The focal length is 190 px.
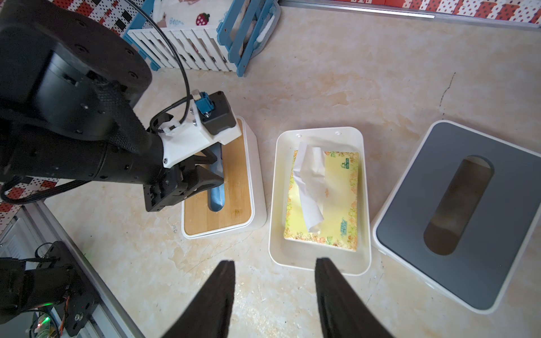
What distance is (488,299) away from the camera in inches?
7.21

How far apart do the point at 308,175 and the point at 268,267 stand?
15.6cm

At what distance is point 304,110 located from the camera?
0.37m

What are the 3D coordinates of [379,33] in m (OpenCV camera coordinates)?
(0.215, -0.248, 0.380)

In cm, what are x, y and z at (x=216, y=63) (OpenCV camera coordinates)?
(-13.1, -22.6, 44.5)

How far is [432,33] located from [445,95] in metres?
0.13

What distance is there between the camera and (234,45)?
392 millimetres

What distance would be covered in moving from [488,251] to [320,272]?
22.9cm

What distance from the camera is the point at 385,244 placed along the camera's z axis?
221mm

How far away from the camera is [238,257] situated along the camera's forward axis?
0.32 meters

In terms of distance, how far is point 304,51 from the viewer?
1.373 feet

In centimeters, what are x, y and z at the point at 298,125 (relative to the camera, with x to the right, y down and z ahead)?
(5.1, -7.4, 36.7)

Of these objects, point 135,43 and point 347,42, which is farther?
point 135,43

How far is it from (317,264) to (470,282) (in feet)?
0.70

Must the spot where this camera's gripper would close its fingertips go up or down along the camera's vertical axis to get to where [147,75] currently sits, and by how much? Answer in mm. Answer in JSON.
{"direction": "up", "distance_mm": 117}

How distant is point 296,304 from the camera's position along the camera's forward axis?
276mm

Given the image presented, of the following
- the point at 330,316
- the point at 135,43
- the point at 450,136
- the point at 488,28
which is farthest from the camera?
the point at 135,43

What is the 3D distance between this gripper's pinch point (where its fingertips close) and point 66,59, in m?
0.16

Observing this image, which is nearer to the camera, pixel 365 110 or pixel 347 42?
pixel 365 110

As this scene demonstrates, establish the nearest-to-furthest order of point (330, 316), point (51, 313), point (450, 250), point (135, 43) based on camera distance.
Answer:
point (330, 316)
point (450, 250)
point (51, 313)
point (135, 43)

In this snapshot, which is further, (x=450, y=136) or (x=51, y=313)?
(x=51, y=313)

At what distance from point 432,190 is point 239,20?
43.9 centimetres

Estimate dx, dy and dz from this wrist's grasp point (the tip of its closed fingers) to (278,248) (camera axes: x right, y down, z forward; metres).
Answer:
(0.009, 0.063, 0.188)

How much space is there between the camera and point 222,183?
0.30 meters

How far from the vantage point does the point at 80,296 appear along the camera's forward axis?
1.197 ft

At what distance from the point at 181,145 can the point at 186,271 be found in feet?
0.79

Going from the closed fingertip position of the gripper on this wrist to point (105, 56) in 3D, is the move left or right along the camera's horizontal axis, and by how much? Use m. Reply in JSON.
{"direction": "left", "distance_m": 0.111}
